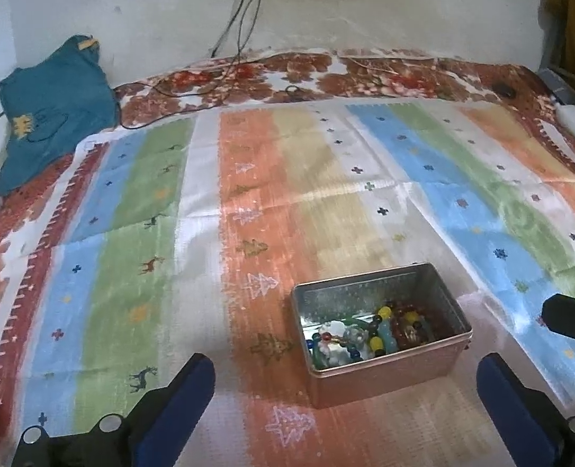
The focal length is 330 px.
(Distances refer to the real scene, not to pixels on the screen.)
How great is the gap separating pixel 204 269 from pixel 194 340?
100mm

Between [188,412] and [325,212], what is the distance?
15.59 inches

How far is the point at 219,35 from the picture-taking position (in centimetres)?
93.9

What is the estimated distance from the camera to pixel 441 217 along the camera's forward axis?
1.464 ft

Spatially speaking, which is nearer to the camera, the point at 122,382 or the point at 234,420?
the point at 234,420

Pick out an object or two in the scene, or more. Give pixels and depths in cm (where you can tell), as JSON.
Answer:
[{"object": "open metal tin", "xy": [438, 302], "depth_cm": 28.0}, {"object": "teal garment", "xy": [54, 109]}, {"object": "striped cloth", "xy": [255, 215], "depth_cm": 47.0}]

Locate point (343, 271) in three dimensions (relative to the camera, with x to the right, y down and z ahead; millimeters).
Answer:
(67, 46, 383)

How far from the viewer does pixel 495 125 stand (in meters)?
0.743

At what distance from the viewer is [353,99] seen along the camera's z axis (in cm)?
82.9

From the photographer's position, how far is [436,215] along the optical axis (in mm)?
448

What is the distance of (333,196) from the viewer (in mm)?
490

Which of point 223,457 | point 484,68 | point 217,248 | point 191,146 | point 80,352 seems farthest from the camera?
point 484,68

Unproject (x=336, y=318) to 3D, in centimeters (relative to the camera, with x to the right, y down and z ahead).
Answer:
(4.9, 8.7, 32.2)

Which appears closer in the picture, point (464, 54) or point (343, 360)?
point (343, 360)

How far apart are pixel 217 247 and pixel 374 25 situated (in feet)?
3.263

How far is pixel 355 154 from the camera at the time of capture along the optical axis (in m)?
0.584

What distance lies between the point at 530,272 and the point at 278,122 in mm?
583

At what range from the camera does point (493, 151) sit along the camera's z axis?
0.625 metres
